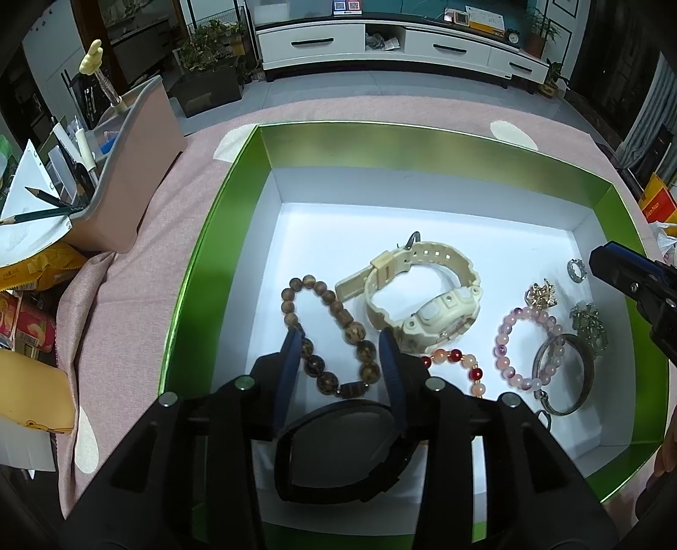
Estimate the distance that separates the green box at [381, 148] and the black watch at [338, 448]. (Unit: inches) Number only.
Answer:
6.7
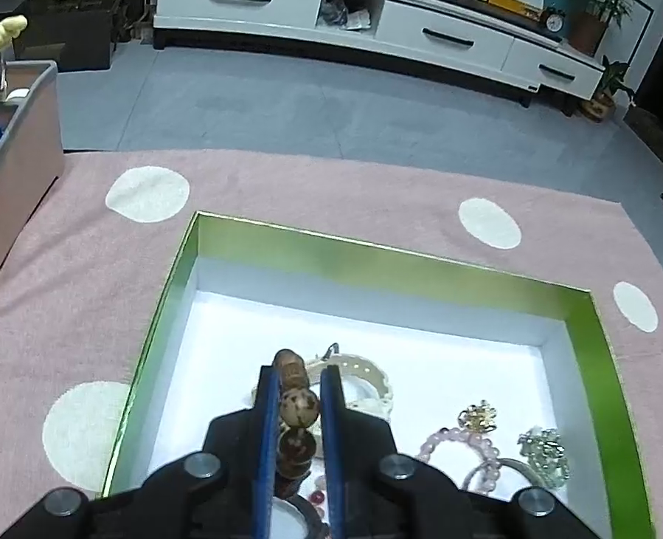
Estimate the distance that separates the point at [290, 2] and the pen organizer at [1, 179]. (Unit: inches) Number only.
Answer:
58.7
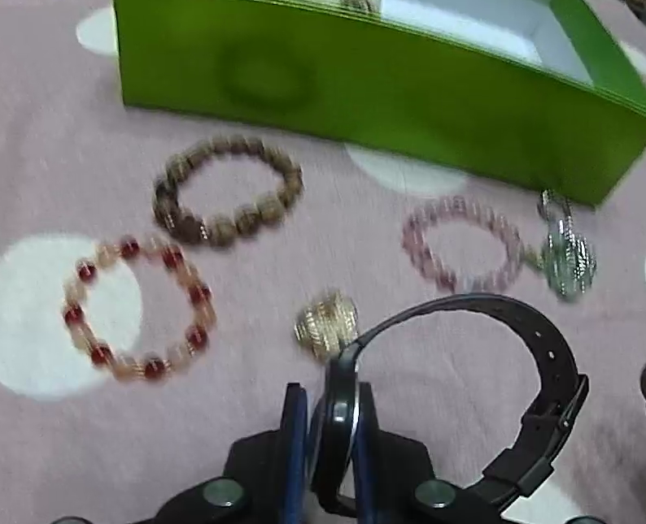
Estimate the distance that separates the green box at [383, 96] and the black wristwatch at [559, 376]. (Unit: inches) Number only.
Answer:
5.9
